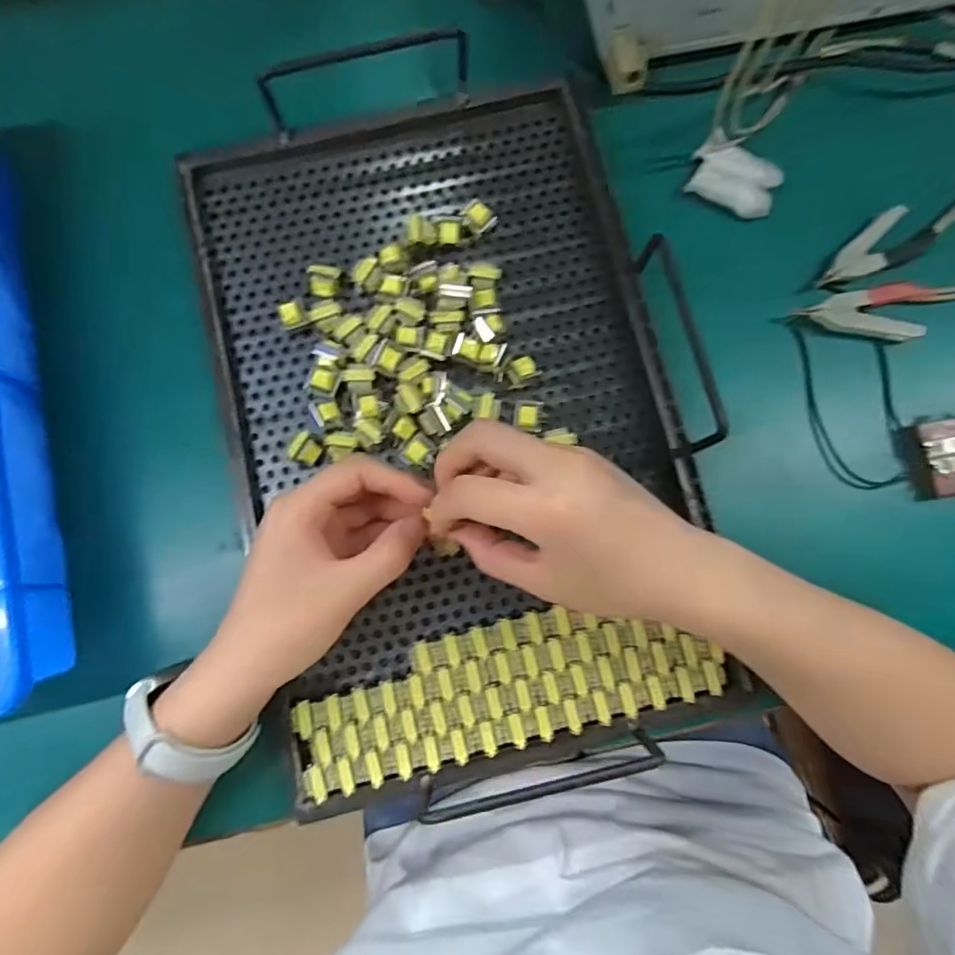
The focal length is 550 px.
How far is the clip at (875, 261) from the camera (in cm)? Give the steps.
Edges: (813, 285), (950, 212)
Real size ≈ 10.4 cm
Size in pixels = √((950 − 813)² + (285 − 212)²) = 155 px
Depth = focal length × real size ÷ size in pixels = 550 × 10.4 ÷ 155 = 36.9 cm
